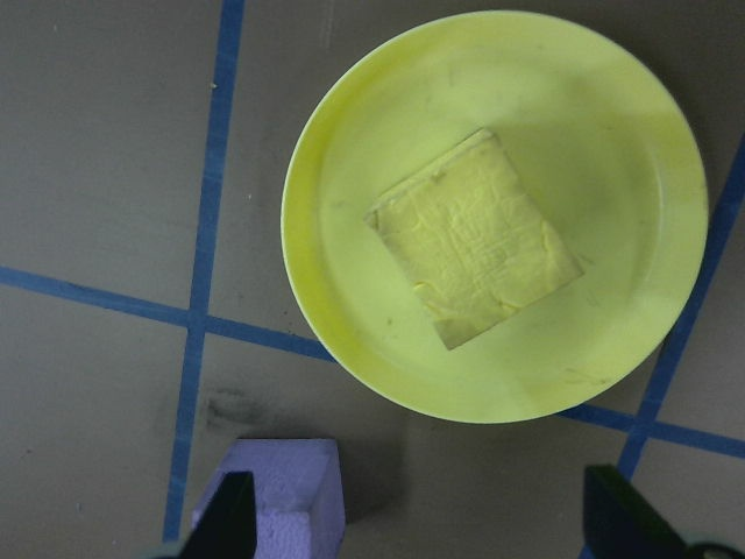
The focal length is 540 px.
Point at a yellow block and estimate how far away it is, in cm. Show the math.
Position in the image: (474, 239)
Edge pixels: (410, 280), (533, 200)
Size in pixels = √((533 - 410)² + (280 - 200)²) = 147 px
Actual size ≈ 5.3 cm
Depth = focal length · actual size / size in pixels = 540 · 5.3 / 147 = 19.5 cm
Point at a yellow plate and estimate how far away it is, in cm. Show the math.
Position in the image: (349, 129)
Edge pixels: (282, 217), (707, 217)
Size in pixels = 707 - 282 = 425 px
Actual size ≈ 18.4 cm
Depth = focal length · actual size / size in pixels = 540 · 18.4 / 425 = 23.4 cm
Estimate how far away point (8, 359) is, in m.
0.302
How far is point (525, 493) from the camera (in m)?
0.293
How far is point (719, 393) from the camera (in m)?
0.267
